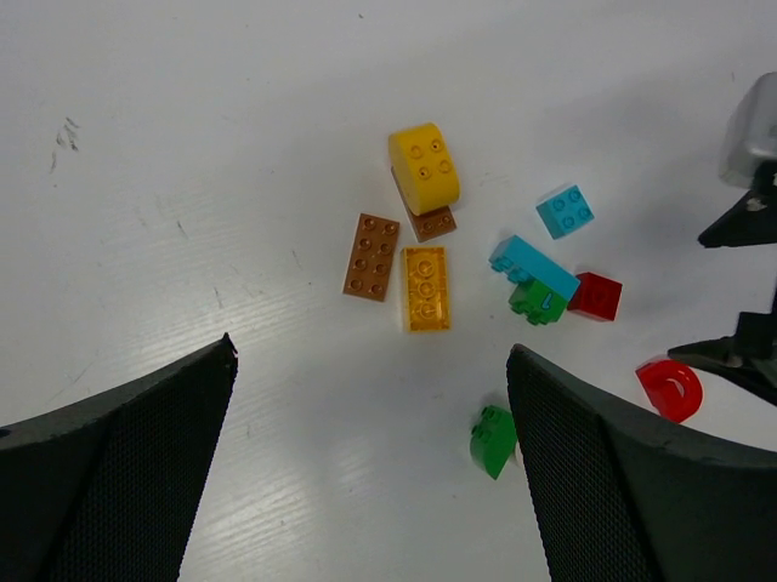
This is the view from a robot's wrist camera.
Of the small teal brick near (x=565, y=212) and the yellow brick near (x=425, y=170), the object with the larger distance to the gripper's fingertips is the small teal brick.
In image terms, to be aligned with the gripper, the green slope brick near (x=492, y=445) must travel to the left.
